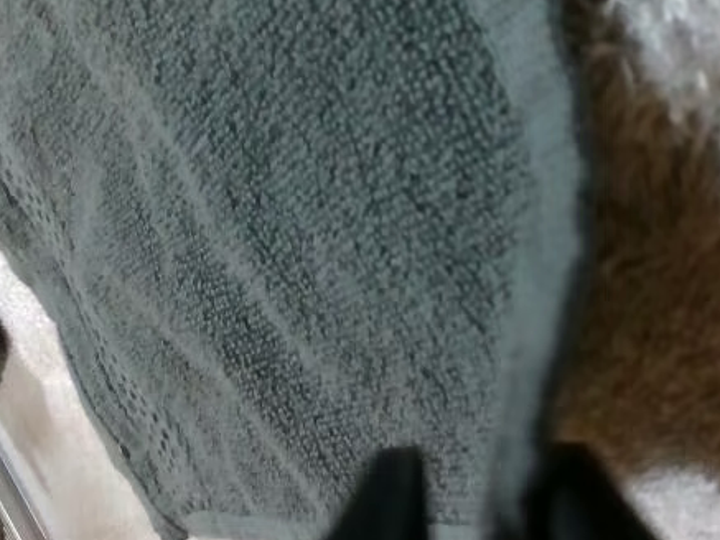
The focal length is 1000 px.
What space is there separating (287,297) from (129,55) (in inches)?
2.13

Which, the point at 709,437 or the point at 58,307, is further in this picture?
the point at 58,307

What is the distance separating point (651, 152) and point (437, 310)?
0.040 m

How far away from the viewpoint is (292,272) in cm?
17.1

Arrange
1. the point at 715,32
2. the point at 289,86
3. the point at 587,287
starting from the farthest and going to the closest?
the point at 289,86 > the point at 587,287 > the point at 715,32

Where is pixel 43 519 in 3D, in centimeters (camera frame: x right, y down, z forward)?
(-18.7, 14.9, 61.3)

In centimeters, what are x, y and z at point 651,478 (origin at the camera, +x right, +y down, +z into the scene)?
(4.0, 2.9, 13.6)

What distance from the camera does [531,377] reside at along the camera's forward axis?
0.129 metres

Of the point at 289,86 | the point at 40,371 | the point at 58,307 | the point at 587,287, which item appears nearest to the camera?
the point at 587,287

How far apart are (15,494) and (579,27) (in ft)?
1.984

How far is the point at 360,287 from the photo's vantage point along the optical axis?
0.506 feet

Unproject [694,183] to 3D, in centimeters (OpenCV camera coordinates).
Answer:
(3.7, -1.0, 10.9)

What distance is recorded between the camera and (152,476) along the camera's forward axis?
0.307 m

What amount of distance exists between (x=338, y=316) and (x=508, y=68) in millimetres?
65

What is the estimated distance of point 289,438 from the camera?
0.665 feet

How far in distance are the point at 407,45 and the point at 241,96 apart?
4.6 cm

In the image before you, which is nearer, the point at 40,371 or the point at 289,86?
the point at 289,86

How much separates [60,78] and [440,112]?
128 mm

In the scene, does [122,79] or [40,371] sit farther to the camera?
[40,371]

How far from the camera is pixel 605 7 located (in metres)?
0.109

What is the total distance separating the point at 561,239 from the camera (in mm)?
114

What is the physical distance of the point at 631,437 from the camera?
0.446 ft

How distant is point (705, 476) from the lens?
0.417 feet
